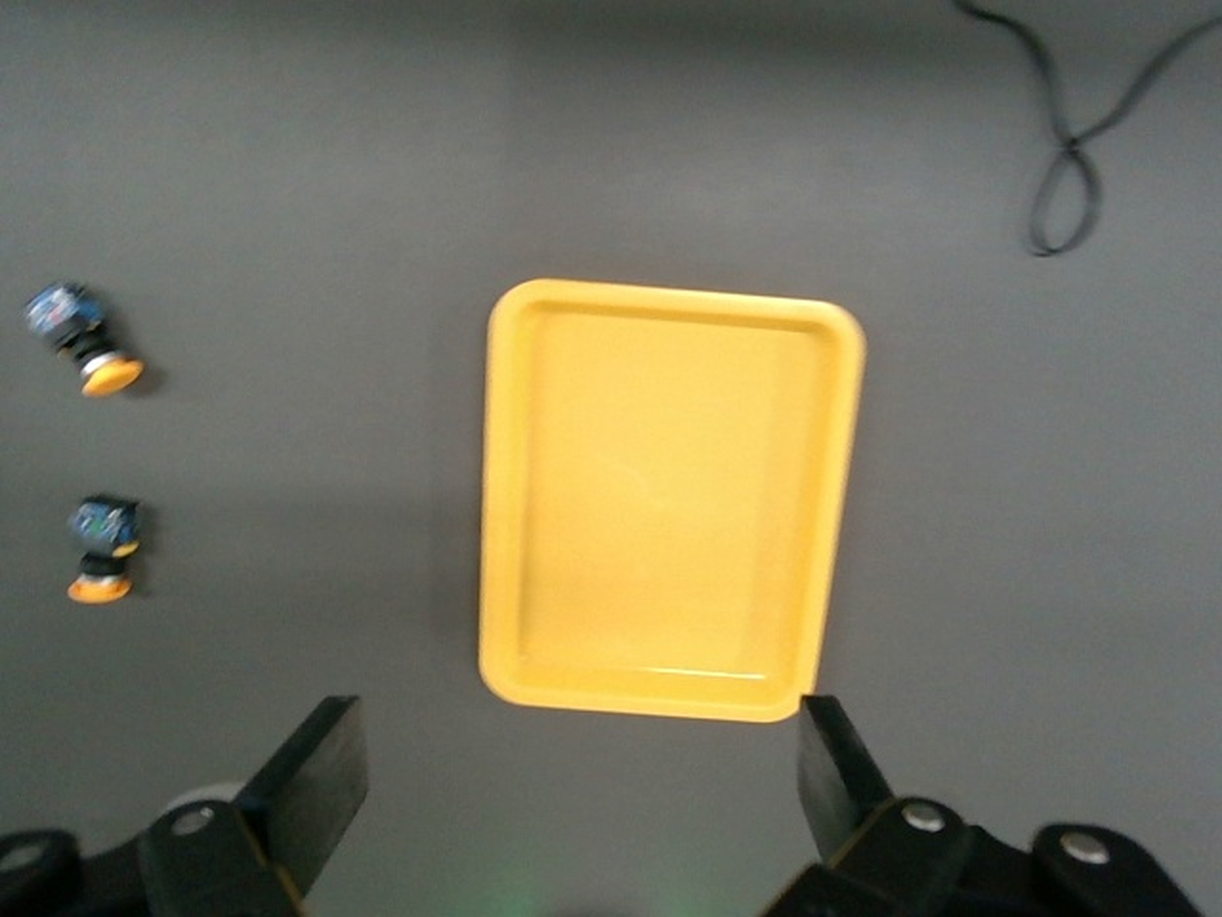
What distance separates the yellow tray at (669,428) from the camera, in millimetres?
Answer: 570 millimetres.
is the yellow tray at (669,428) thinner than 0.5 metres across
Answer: yes
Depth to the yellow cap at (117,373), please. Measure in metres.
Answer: It's about 0.546 metres away.
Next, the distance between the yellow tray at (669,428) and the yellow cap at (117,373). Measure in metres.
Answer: Looks like 0.416 metres.
